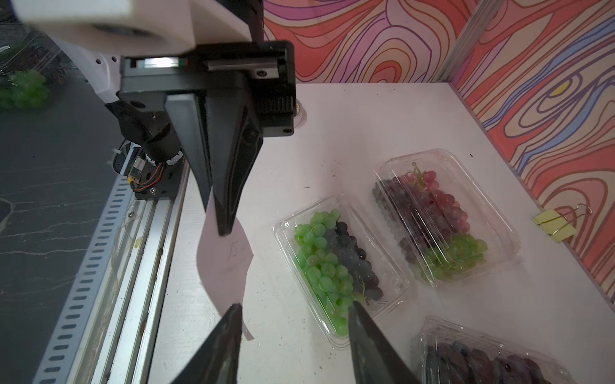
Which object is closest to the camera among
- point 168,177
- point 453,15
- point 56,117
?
point 168,177

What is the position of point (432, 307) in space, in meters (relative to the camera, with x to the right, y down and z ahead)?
(0.214, 0.170, 0.339)

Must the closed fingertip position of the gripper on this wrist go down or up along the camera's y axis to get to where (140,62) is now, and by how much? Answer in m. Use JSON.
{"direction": "up", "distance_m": 0.123}

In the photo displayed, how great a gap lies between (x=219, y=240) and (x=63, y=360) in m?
0.337

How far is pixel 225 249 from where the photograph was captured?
0.142 metres

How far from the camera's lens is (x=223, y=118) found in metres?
0.125

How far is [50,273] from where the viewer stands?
1.070 ft

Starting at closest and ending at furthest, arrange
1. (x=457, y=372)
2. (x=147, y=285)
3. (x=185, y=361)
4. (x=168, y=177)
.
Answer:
(x=457, y=372)
(x=185, y=361)
(x=147, y=285)
(x=168, y=177)

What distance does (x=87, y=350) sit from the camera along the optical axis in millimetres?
283

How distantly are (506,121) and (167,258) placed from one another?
0.800 meters

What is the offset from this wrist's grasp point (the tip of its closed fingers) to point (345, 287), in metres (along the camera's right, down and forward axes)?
(0.065, 0.070, 0.196)

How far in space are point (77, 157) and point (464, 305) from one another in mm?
754

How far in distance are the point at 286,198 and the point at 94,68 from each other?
326mm

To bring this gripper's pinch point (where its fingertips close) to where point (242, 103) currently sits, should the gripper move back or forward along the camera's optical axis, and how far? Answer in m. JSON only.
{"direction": "forward", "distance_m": 0.030}

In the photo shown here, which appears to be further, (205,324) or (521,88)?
(521,88)

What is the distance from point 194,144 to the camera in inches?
5.07

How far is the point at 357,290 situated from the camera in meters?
0.295

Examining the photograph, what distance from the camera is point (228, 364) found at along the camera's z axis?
0.077 m

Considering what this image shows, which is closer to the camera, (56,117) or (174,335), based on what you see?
(174,335)

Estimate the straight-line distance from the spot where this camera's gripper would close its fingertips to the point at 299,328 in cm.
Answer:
25.5

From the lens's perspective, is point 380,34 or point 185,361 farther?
point 380,34

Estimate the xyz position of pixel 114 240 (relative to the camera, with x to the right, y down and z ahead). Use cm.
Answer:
(-30.0, 7.4, 35.4)

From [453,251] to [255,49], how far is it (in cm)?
37.9

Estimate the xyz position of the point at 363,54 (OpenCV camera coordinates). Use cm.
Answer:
(19.8, -38.0, 64.1)

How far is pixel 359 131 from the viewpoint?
53.1 centimetres

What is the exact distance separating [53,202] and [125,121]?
0.691 feet

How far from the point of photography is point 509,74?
525 millimetres
